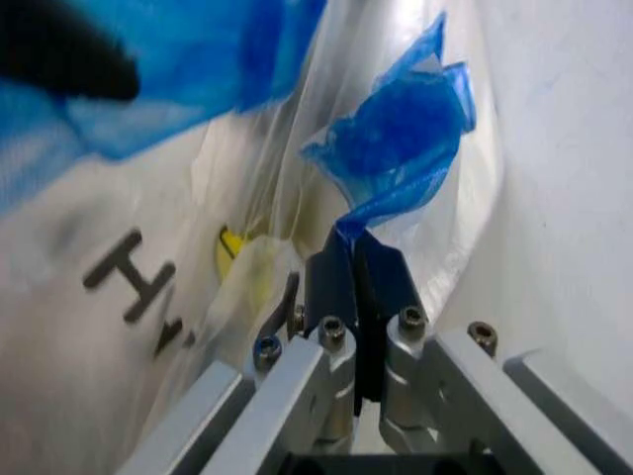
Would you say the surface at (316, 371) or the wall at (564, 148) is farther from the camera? The wall at (564, 148), I'd say.
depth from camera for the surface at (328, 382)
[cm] 8.2 cm from the camera.
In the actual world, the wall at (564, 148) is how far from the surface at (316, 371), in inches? approx 7.9 in
